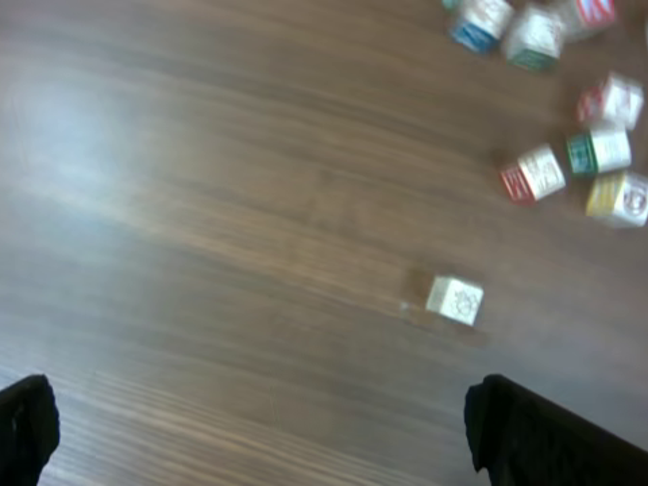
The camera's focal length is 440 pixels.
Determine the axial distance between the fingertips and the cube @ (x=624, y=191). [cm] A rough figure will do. 27 centimetres
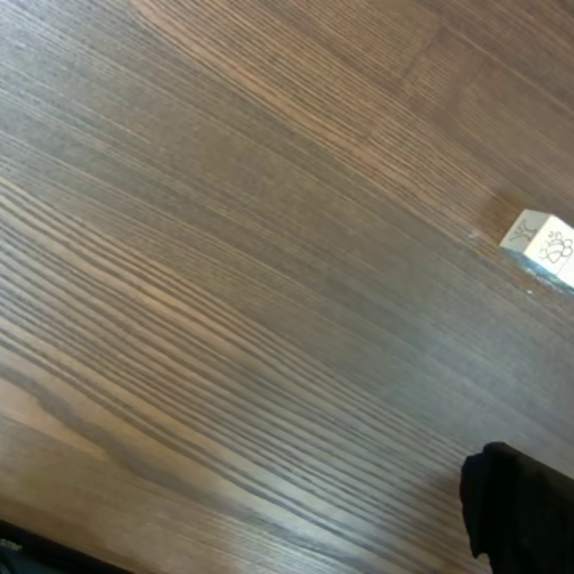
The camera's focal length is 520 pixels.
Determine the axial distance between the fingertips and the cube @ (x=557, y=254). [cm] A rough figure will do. 24 centimetres
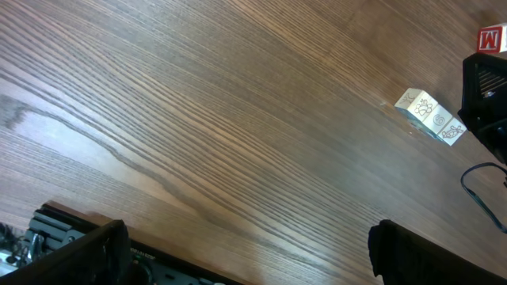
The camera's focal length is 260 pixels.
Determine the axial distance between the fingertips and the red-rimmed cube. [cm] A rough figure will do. 27 centimetres
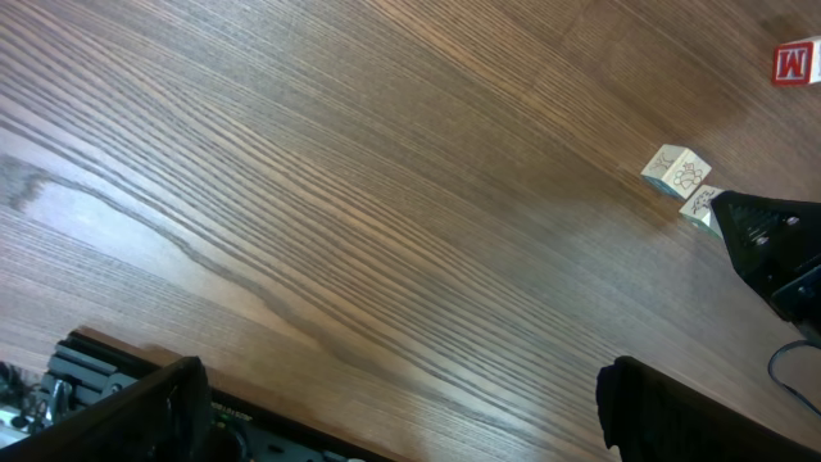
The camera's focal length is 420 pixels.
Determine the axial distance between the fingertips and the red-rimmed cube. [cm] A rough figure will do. 27 centimetres
